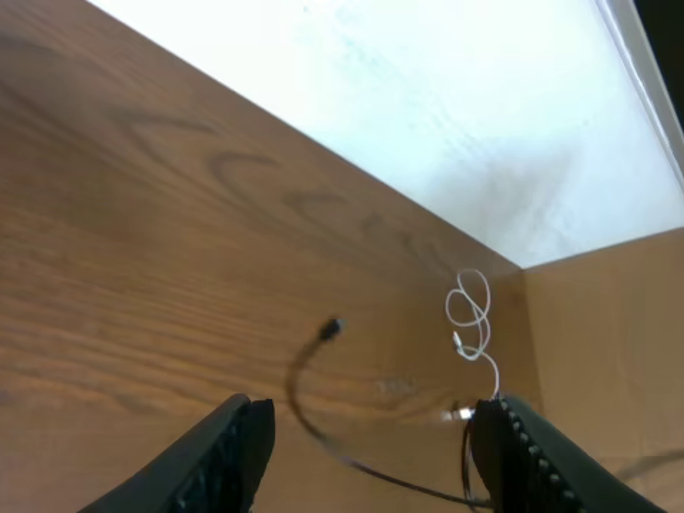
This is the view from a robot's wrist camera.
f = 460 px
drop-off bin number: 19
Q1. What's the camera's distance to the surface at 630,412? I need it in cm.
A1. 83.0

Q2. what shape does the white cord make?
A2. it's bunched up into a few loose, tangled loops.

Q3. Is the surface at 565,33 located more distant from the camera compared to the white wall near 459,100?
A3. no

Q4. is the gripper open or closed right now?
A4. it's open

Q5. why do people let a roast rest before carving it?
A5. resting helps the meat hold onto its juices when it's cut.

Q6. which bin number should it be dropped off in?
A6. it should go in bin number 19.

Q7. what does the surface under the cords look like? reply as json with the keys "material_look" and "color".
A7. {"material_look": "wood grain", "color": "brown"}

